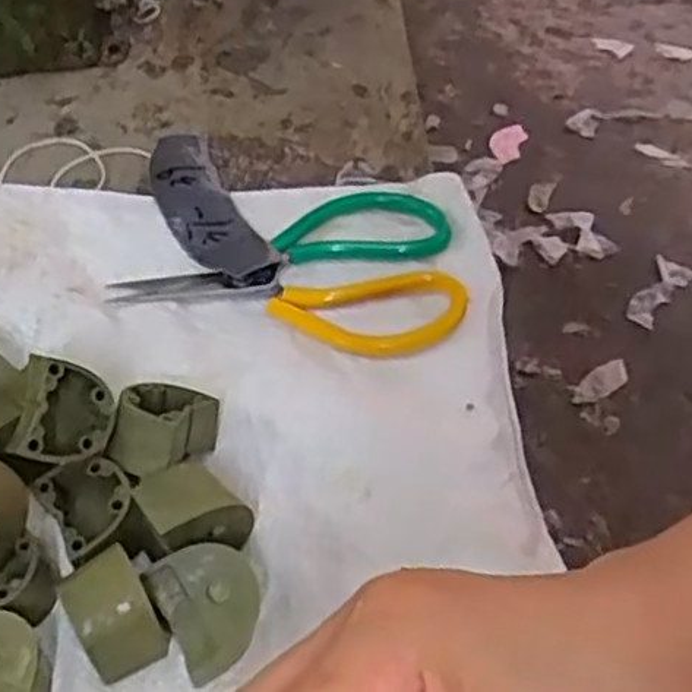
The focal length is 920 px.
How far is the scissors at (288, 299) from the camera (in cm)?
51.9
